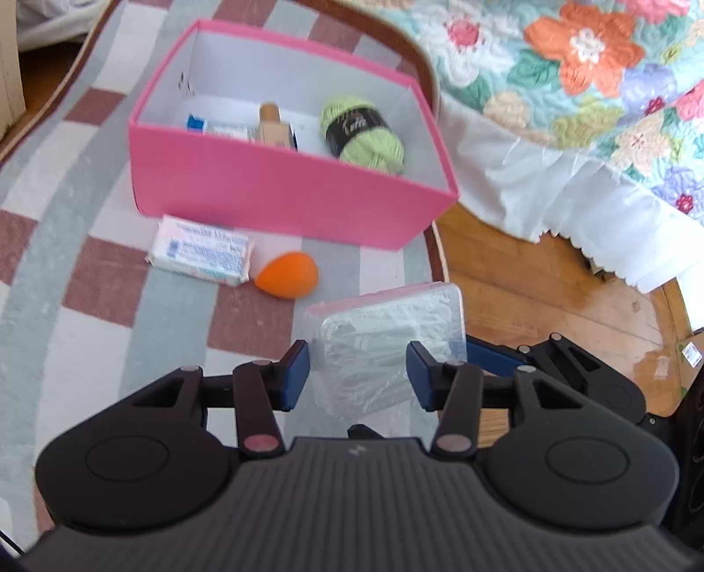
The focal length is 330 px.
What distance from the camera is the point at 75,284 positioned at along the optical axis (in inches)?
7.82

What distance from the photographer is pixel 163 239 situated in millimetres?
235

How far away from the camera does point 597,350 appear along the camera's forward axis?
0.538 metres

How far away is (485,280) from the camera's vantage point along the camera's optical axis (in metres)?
0.440

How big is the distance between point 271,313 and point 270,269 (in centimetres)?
3.8

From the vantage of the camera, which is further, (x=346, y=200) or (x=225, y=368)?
(x=346, y=200)

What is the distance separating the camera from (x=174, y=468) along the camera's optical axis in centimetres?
4.9

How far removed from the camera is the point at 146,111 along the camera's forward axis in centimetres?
19.6

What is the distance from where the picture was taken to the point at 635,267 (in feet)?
1.742

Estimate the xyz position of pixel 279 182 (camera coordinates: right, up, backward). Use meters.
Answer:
(-0.059, 0.072, -0.245)

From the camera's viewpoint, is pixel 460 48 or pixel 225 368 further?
pixel 460 48

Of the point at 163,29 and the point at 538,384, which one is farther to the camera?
the point at 163,29

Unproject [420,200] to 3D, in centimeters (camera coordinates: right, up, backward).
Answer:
(5.9, 6.7, -28.8)

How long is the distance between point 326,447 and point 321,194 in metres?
0.229

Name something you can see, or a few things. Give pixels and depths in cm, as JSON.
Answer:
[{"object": "pink box", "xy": [282, 194], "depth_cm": 25.9}, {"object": "orange sponge egg", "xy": [288, 275], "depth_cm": 26.5}, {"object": "white packet", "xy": [203, 255], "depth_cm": 24.5}, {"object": "checked rug", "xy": [88, 273], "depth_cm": 20.8}, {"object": "floral quilt", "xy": [594, 79], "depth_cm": 29.3}, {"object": "beige bottle", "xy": [273, 128], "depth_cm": 31.0}]

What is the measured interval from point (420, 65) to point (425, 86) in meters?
0.030

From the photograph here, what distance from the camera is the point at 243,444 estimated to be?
0.060 m

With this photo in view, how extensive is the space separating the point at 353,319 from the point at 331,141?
0.277 meters
